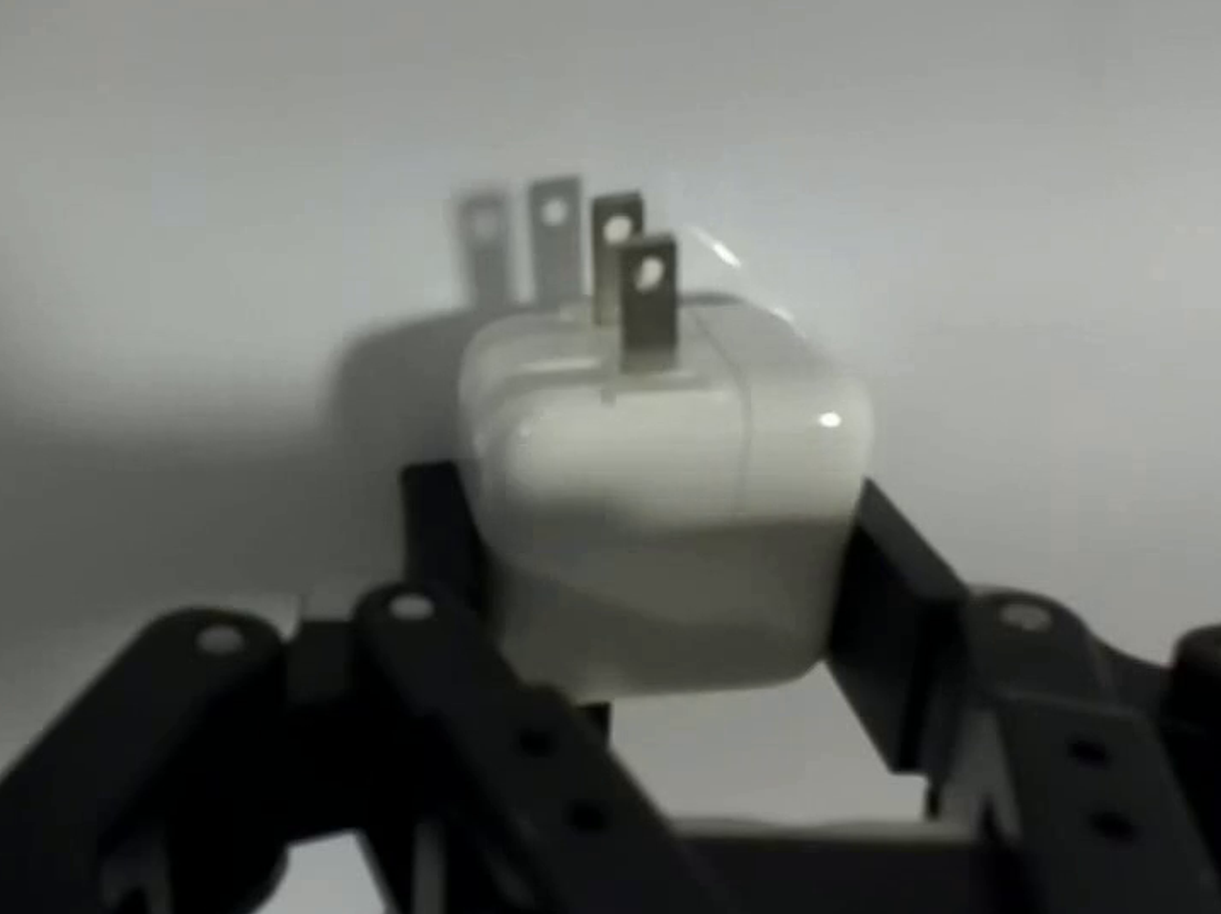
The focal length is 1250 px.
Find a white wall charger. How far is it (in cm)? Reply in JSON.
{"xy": [663, 417], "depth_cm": 13.9}
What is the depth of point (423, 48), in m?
0.147
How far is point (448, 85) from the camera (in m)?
0.149
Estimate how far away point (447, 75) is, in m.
0.149
